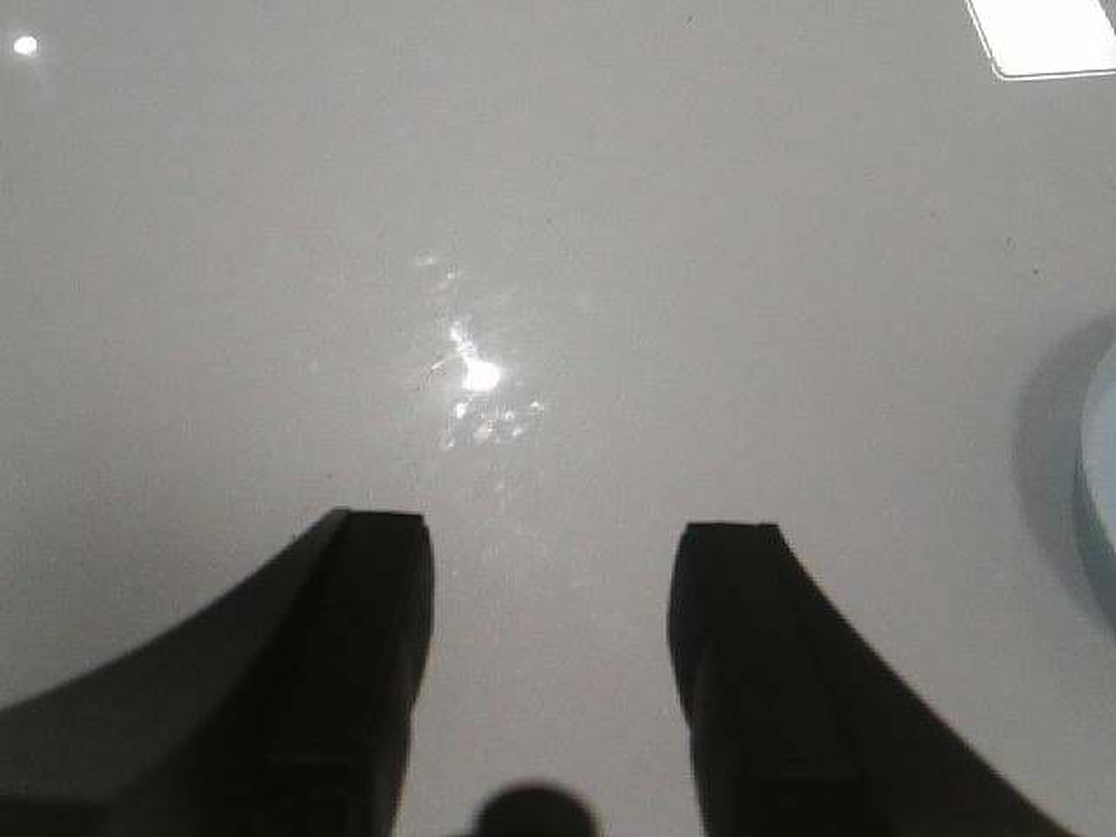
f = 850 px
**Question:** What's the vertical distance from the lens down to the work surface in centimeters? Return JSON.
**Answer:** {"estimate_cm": 33.4}

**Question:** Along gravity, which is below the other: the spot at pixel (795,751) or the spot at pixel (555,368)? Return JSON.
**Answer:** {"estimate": "spot at pixel (555,368)"}

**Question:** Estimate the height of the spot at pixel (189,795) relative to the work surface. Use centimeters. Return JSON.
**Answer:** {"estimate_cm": 26.1}

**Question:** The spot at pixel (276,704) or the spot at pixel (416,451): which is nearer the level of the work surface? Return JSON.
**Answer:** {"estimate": "spot at pixel (416,451)"}

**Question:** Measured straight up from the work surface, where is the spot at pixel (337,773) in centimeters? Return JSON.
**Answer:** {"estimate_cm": 25.0}

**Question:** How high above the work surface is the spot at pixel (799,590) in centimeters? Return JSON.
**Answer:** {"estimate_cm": 23.5}

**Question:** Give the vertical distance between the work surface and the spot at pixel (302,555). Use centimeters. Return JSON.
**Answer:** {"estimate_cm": 23.6}

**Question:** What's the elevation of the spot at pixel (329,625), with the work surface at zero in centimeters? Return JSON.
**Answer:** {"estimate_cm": 24.1}

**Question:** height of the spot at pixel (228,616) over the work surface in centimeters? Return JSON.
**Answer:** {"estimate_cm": 24.7}

